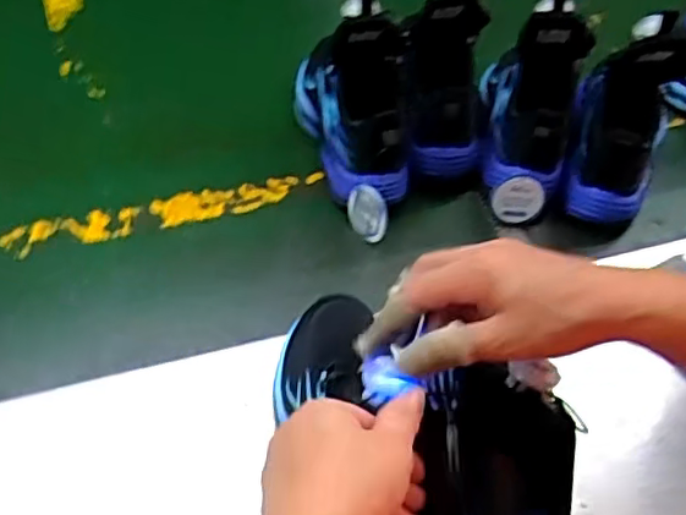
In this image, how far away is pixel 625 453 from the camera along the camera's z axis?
1.727ft

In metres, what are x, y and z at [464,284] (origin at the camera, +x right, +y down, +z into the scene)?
(0.064, 0.015, 0.400)

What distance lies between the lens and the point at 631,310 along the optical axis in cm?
36.8

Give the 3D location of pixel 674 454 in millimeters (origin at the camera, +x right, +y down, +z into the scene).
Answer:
(235, 141, 532)

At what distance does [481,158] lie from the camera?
68.5 centimetres

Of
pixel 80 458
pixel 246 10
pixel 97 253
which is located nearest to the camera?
pixel 80 458

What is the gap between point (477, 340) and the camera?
387mm

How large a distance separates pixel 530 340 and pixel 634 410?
8.55 inches

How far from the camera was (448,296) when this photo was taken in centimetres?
40.5

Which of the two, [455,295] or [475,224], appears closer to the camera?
[455,295]

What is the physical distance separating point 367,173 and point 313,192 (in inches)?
2.58

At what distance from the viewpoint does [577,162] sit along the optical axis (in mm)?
665

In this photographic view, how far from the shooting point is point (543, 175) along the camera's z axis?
2.178 feet

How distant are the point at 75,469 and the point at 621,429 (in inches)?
15.26

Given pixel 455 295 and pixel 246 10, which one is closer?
pixel 455 295

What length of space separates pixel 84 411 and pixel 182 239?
18.7cm

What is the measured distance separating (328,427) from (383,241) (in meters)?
0.352

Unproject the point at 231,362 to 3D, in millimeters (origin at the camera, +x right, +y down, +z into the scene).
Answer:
(-84, 80, 554)

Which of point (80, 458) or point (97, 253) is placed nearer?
point (80, 458)

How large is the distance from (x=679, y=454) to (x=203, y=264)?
1.315 feet

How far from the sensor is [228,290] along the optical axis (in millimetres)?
646

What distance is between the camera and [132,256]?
2.093ft

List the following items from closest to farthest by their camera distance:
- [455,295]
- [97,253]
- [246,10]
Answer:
[455,295], [97,253], [246,10]
